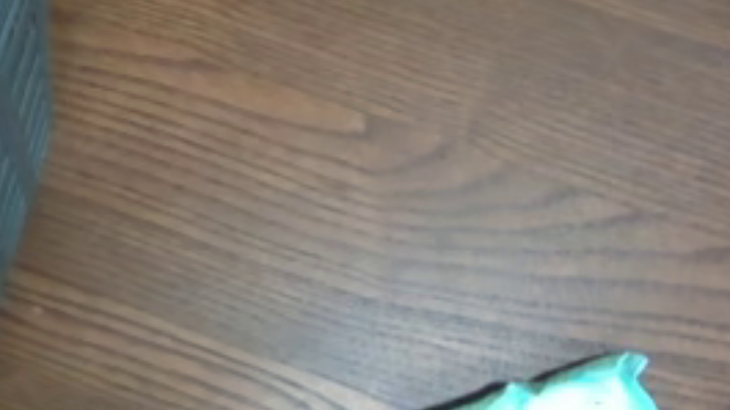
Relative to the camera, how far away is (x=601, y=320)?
1.414 ft

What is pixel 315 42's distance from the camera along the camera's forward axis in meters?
0.430

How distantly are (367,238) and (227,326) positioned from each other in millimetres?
76

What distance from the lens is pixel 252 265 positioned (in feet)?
1.322

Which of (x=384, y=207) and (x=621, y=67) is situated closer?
(x=384, y=207)

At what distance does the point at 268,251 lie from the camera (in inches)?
15.98

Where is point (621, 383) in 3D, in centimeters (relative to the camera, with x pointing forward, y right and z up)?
(40.4, 10.4, -7.5)

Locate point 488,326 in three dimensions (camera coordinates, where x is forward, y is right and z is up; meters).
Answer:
(0.420, 0.053, -0.054)

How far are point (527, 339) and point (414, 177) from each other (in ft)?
0.289

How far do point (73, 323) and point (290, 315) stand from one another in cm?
9.7

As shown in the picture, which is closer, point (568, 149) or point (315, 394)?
point (315, 394)

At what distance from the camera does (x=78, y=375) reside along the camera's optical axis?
37.8 cm

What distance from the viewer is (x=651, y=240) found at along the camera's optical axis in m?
0.443

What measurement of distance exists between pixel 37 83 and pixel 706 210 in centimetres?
30.9

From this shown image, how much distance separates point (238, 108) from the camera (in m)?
0.416

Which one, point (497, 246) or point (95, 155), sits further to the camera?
point (497, 246)

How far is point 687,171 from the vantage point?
0.453m

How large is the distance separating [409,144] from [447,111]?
25 millimetres

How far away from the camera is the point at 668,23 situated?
46.7cm

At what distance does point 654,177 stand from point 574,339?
0.282ft

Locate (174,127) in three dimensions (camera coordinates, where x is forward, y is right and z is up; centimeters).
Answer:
(40.8, -8.8, 3.6)
